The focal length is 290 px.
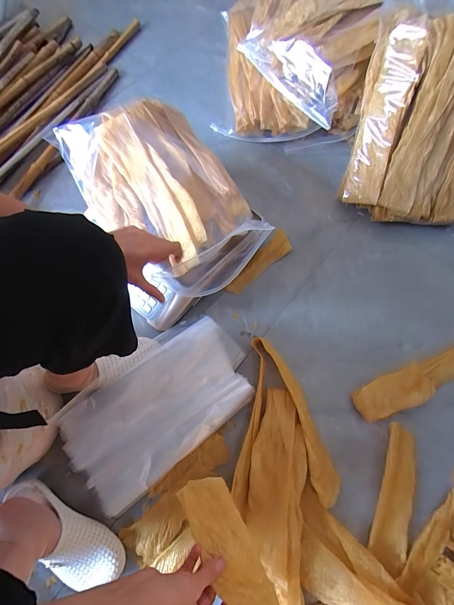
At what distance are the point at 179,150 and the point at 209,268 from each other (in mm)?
247

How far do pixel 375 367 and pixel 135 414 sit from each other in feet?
1.705

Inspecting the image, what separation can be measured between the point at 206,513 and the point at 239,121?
881 millimetres

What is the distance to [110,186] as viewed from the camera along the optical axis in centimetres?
61.1

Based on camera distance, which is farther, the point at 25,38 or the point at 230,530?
the point at 25,38

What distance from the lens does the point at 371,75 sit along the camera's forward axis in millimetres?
631

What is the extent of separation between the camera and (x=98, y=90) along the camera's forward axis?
871 mm

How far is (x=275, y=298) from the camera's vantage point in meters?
0.693

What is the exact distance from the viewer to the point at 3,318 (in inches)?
10.83

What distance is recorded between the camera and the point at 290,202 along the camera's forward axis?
37.91 inches

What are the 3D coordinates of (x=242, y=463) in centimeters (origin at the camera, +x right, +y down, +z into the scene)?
(2.9, 30.9, 55.3)

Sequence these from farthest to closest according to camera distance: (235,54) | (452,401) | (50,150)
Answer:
1. (235,54)
2. (50,150)
3. (452,401)

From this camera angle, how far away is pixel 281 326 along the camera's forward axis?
67.4 cm

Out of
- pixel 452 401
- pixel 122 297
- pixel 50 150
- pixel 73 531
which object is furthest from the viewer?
pixel 50 150

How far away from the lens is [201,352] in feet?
1.946

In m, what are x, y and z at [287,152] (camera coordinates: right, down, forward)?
(0.176, -0.433, 0.833)

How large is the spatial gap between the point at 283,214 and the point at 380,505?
0.820 metres

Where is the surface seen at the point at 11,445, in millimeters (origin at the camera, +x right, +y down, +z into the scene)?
(-312, 208, 419)

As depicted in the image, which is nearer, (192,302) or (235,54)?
(192,302)

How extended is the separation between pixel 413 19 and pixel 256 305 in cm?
64.1

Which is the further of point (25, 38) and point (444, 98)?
point (25, 38)

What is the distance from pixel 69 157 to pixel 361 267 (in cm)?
72.3

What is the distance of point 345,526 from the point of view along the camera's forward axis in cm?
54.8
